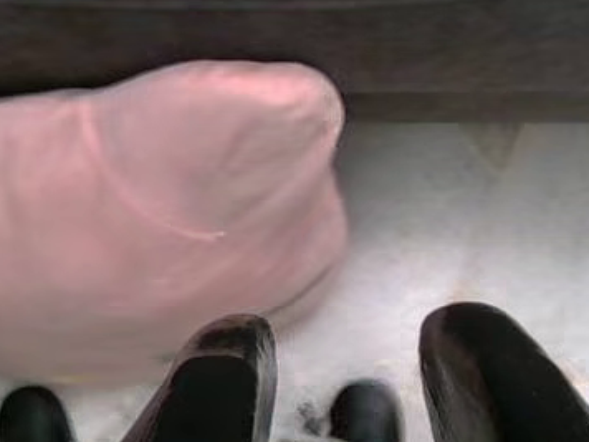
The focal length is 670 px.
<question>Tell which is farther away: the point at (306,239) or the pillow at (65,214).</question>
<answer>The point at (306,239)</answer>
<question>Do you think the point at (27,272) or the point at (293,348) is closer to the camera?</question>
<answer>The point at (27,272)</answer>
<question>Please determine whether the point at (404,222) is closer to the camera than the point at (253,146). Write 1 for yes and 0 for no.</question>
<answer>0</answer>
<question>i need the depth for the point at (325,67)
[centimeters]</question>
<answer>~37.2 centimeters</answer>
<question>How far apart are the pillow at (65,214) and the point at (306,239) in real space, point to point? [centimeters]</question>
<answer>~16.0 centimeters</answer>
